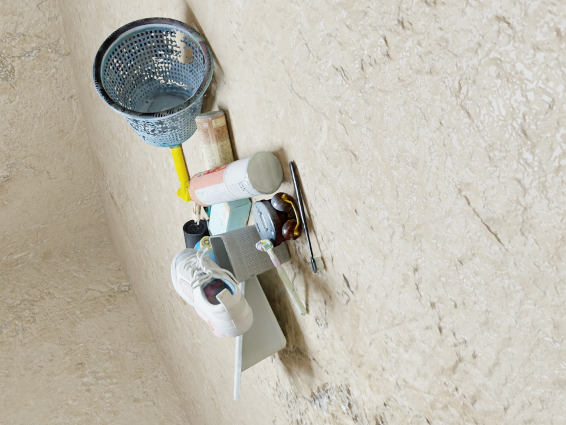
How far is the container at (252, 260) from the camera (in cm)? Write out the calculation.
Edge pixels: (217, 263), (286, 243)
Real size parallel to the image plane ≈ 13.1 cm
Size in the image = sqrt((286 - 217)^2 + (263 - 243)^2) = 72 px
Focal length ≈ 540 px
Depth = focal length * real size / size in the image = 540 * 13.1 / 72 = 98.2 cm
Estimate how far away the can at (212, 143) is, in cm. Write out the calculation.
Edge pixels: (209, 111), (220, 166)
Real size parallel to the image plane ≈ 11.0 cm
Size in the image = sqrt((220 - 209)^2 + (166 - 111)^2) = 56 px
Depth = focal length * real size / size in the image = 540 * 11.0 / 56 = 106.1 cm
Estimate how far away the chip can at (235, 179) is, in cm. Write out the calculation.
Edge pixels: (189, 188), (282, 169)
Real size parallel to the image plane ≈ 17.0 cm
Size in the image = sqrt((282 - 189)^2 + (188 - 169)^2) = 95 px
Depth = focal length * real size / size in the image = 540 * 17.0 / 95 = 96.6 cm
